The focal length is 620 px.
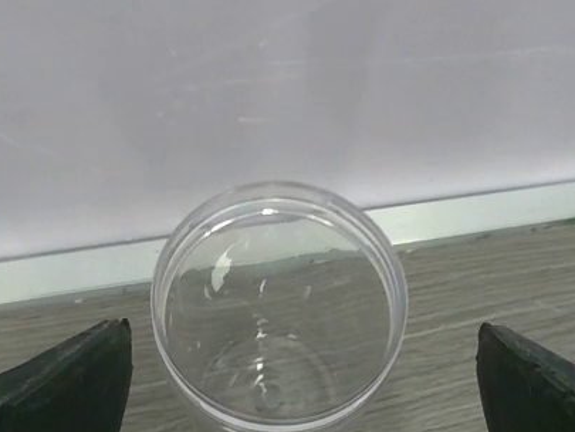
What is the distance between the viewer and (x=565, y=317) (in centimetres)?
27.1

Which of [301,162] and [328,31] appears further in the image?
[301,162]

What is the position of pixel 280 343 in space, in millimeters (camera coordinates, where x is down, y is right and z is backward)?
(54, -3, -259)

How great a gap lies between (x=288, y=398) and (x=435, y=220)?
0.363 feet

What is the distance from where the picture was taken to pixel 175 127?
0.755 ft

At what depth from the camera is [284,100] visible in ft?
0.748

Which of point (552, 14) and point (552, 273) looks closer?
point (552, 14)

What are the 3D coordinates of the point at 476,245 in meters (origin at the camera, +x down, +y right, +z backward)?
(0.014, 0.090, -0.287)

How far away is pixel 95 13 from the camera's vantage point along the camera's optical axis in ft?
0.601

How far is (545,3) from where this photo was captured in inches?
8.29

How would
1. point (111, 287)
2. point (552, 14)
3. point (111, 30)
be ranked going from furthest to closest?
point (111, 287) → point (552, 14) → point (111, 30)

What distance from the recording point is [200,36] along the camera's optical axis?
19.7 cm

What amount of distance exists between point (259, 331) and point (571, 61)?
0.166 m

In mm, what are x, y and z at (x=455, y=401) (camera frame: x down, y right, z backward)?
(78, 70, -249)

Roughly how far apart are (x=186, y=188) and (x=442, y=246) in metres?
0.120

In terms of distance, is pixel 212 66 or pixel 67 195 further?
pixel 67 195

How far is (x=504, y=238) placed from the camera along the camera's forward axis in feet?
0.951

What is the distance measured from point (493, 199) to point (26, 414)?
0.253 meters

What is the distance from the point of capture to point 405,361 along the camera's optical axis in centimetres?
25.7

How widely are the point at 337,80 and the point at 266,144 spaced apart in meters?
0.041

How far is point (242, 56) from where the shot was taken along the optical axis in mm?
207

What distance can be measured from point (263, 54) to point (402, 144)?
0.278 ft

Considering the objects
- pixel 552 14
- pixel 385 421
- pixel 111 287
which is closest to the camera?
pixel 552 14
